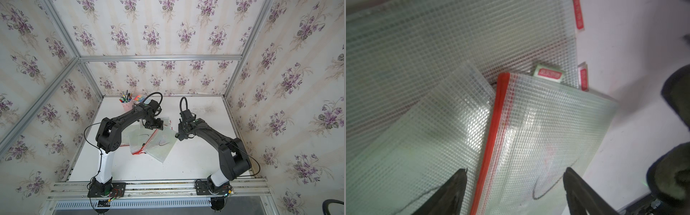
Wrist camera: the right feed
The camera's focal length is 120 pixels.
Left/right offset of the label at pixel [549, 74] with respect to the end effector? Looks like 33 mm right.
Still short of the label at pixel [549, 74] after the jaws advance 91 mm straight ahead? no
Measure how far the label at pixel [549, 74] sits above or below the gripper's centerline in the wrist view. It's 60 mm up.
